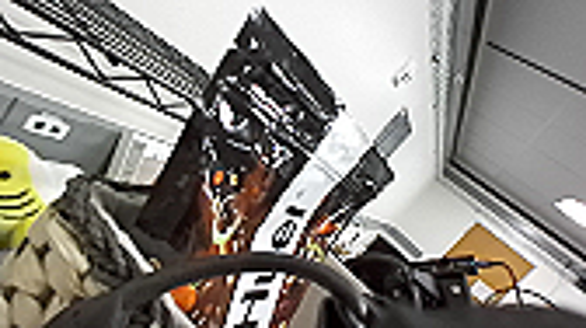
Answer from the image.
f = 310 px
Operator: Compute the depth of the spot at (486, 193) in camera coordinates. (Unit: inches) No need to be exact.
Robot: approx. 148 in
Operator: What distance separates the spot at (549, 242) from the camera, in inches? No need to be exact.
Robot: approx. 134 in
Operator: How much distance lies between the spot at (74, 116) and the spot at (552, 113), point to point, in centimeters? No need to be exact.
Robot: approx. 256 cm
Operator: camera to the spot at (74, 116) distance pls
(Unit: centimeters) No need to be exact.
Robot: approx. 60 cm
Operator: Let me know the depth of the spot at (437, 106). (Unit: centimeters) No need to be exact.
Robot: approx. 215 cm
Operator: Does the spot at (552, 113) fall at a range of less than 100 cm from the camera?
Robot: no
